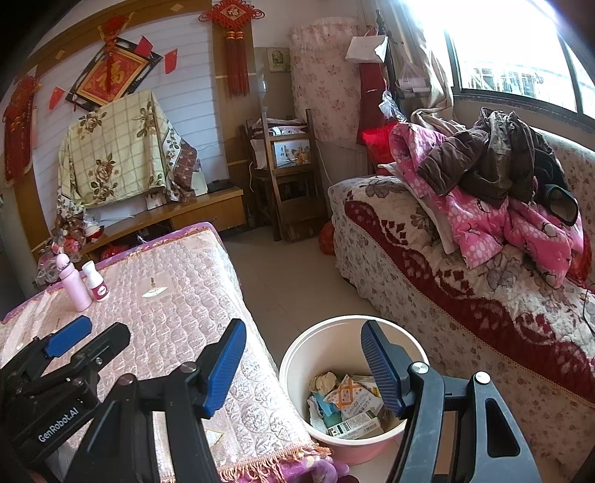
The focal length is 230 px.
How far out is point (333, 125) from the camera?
57.32 inches

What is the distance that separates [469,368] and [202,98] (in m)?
2.208

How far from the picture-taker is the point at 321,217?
1613 mm

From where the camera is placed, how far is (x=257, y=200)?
1788 millimetres

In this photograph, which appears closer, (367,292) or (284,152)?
(367,292)

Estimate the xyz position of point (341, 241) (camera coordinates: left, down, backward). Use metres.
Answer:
(-0.185, -0.092, -1.026)

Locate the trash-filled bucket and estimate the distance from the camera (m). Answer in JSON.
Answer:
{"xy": [334, 330], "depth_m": 0.453}

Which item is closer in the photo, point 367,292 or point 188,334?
point 188,334

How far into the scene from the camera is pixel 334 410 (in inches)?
17.53

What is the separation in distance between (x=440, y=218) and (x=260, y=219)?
5.047 feet

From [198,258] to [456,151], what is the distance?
80.6cm

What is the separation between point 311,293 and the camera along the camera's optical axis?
1122mm

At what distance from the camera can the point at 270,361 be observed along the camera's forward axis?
1.124 feet

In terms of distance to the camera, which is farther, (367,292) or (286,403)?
(367,292)

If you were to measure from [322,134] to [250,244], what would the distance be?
0.987 metres

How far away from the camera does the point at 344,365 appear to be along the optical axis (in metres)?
0.507

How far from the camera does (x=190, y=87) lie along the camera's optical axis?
123.3 cm

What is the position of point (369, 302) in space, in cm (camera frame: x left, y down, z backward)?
(-31.3, 18.8, -100.1)
